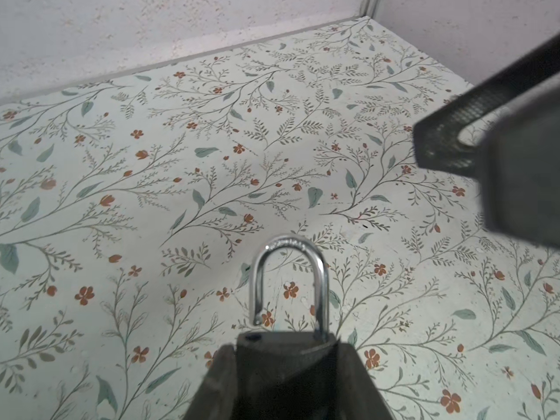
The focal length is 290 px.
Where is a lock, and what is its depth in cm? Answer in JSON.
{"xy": [286, 363], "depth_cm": 8.8}
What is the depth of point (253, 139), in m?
0.429
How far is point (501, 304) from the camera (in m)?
0.320
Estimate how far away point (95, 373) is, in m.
0.245
